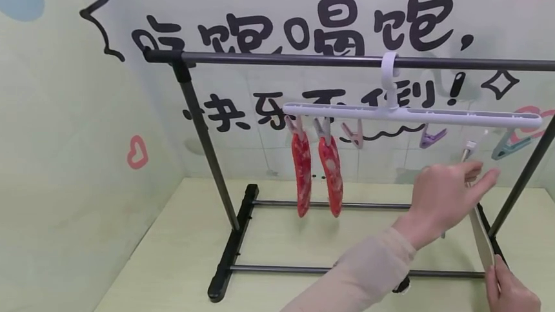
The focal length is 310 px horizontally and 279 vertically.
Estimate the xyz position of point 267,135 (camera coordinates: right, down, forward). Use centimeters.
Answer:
(-2.3, -5.5, 76.8)

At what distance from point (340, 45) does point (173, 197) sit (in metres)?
0.61

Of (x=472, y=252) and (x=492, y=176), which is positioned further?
(x=472, y=252)

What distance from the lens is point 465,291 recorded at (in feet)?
1.85

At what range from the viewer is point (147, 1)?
0.58m

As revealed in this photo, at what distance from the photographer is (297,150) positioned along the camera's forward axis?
565 millimetres

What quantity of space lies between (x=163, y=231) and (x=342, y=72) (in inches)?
22.85

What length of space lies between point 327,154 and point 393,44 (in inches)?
10.12

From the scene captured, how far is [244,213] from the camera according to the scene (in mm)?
797

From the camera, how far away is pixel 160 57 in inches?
16.91

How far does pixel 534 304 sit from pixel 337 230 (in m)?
0.40

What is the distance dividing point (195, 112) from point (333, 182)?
0.874 feet

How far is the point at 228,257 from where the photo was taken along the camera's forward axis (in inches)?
27.71

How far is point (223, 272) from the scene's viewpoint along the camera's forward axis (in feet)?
2.18

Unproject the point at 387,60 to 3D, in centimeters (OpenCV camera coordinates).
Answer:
(14.1, -13.6, 37.3)

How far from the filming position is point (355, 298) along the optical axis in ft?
1.16

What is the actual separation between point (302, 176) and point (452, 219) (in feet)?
0.99

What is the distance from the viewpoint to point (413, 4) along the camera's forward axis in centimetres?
47.1

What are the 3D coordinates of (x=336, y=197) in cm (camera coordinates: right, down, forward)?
(11.5, 9.0, 60.0)
